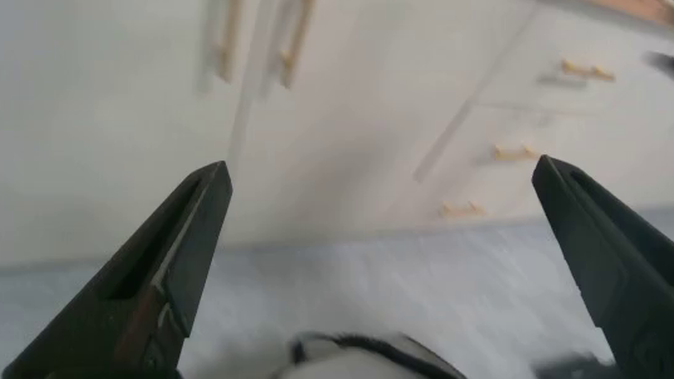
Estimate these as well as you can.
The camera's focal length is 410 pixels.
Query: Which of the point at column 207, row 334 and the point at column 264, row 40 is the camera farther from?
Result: Of the pair the point at column 207, row 334 and the point at column 264, row 40, the one farther out is the point at column 207, row 334.
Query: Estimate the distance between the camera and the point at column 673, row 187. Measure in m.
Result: Measured from the camera, the point at column 673, row 187 is 1.542 m away.
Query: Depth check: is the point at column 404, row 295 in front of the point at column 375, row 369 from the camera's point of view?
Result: no
